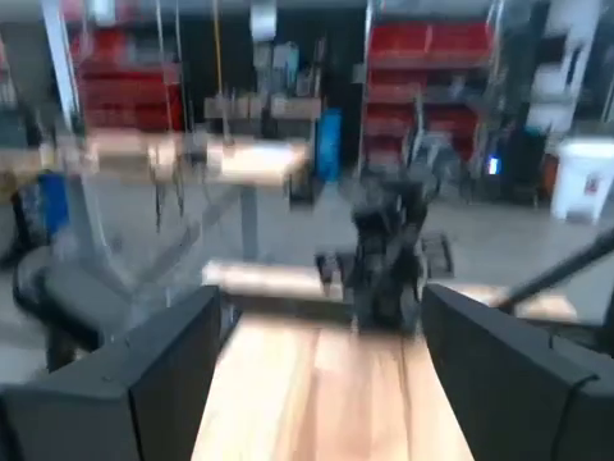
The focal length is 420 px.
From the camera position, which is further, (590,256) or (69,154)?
(69,154)

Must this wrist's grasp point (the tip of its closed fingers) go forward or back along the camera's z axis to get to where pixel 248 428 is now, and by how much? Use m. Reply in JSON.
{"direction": "forward", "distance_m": 0.435}

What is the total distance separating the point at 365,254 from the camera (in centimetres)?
57.5

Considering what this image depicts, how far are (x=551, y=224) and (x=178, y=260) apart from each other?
303.9 centimetres

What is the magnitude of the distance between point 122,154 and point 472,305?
2.282m

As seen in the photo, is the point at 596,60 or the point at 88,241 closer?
the point at 88,241

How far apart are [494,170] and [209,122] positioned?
3.029m

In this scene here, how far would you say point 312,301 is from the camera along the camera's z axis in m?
0.815

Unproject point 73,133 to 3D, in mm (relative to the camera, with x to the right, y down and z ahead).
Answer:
(-1563, -646, 2683)

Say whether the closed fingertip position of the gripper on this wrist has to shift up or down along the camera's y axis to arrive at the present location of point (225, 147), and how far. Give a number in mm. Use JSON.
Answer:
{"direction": "up", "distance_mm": 520}

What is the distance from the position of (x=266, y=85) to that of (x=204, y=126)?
0.838 m

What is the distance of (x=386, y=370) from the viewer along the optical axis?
0.654 metres

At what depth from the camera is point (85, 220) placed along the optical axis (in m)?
2.681

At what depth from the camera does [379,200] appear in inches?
22.25

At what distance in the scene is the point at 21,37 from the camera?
169.16 inches

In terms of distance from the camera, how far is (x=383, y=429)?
21.64 inches

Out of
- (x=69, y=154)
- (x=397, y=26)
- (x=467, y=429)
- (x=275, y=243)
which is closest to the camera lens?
(x=467, y=429)

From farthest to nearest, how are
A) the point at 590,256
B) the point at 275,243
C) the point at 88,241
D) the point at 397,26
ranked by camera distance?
the point at 397,26, the point at 275,243, the point at 88,241, the point at 590,256

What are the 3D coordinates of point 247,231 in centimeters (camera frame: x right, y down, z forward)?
(-35.4, 0.4, 243.0)

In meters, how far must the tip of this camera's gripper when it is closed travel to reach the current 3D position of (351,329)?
0.666

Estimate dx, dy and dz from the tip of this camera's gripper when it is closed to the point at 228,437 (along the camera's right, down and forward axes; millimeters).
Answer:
(-108, 249, 421)

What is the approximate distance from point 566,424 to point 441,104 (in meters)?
4.630

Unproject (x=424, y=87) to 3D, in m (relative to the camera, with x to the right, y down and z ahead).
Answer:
(1.197, -1.469, 4.322)

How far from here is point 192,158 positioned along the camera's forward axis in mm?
2063

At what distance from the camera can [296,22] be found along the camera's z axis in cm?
444.6

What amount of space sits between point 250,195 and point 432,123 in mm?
2723

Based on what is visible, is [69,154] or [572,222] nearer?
[69,154]
